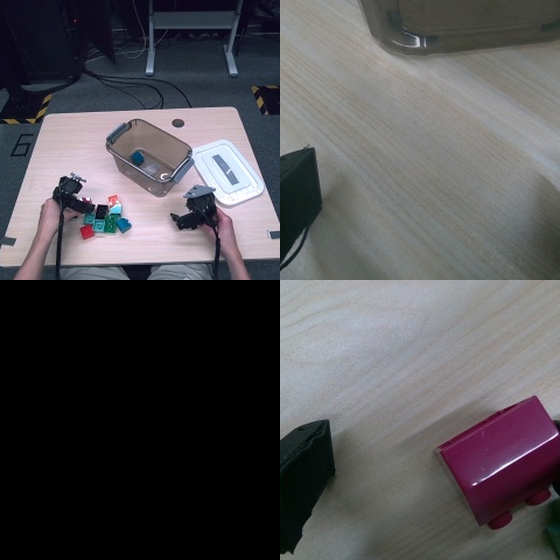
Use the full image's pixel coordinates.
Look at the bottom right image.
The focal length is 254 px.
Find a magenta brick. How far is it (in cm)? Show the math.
Location: (501, 467)
Edges: (459, 487), (557, 428)
Size in the image = sqrt((557 - 459)^2 + (487 - 428)^2) = 114 px
Physical size ≈ 3.3 cm
Distance from the camera = focal length * physical size / size in the image = 254 * 3.3 / 114 = 7.4 cm
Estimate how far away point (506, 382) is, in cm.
10.3
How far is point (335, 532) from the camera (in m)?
0.098
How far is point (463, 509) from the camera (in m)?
0.098
